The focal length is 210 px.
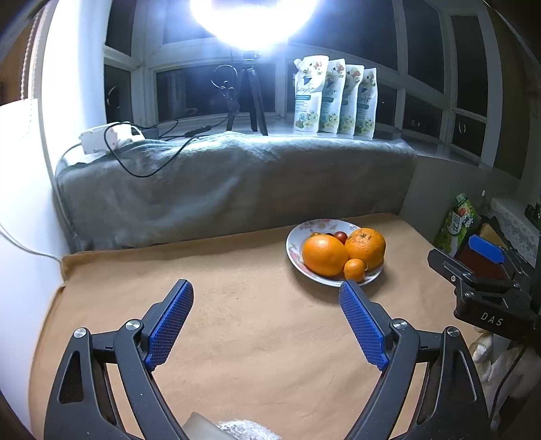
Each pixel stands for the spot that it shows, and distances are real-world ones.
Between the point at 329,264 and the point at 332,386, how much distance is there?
17.5 centimetres

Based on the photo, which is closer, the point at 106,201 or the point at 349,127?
the point at 106,201

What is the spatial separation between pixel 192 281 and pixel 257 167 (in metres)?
0.22

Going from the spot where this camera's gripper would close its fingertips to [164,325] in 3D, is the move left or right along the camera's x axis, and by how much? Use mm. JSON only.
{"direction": "left", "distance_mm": 44}

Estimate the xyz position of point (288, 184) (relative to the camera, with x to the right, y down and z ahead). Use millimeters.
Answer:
(40, -73, 374)

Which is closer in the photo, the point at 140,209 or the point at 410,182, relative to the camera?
the point at 140,209

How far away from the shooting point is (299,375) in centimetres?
19.5

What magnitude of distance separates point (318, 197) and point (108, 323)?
1.474 feet

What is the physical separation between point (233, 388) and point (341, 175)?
0.41 metres

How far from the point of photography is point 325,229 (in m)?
0.41

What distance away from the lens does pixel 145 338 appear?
0.205ft

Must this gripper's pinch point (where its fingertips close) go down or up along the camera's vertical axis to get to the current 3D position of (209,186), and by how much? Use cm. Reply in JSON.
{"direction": "up", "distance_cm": 10.0}

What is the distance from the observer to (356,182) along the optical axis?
412 millimetres

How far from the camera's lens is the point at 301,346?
0.753 feet

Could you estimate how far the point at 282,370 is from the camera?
20.2 centimetres

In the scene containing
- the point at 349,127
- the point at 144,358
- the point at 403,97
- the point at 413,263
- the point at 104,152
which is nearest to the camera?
the point at 144,358

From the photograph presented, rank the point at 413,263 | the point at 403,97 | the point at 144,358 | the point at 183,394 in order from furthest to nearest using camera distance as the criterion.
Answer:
the point at 403,97, the point at 413,263, the point at 183,394, the point at 144,358

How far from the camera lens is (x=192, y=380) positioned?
0.18 meters

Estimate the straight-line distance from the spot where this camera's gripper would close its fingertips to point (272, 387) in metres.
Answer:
0.16

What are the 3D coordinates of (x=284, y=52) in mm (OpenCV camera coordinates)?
(93, -885, 795)

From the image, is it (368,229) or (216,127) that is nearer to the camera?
(368,229)

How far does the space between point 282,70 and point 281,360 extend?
45.47 inches

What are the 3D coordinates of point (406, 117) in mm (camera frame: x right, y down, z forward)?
(1039, -792, 1130)

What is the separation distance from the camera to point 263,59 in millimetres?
800

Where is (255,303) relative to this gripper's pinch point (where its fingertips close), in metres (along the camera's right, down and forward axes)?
(-0.016, 0.080, 0.161)

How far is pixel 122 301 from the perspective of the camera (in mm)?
269

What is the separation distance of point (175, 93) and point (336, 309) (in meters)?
1.16
